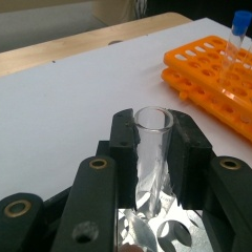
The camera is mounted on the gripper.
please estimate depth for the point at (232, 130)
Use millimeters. 286 millimeters
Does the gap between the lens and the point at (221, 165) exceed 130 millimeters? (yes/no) No
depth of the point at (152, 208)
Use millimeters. 100 millimeters
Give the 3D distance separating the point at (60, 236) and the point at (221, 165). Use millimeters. 52 millimeters
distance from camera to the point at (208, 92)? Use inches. 11.0 inches
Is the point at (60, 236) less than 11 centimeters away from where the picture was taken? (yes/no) Yes
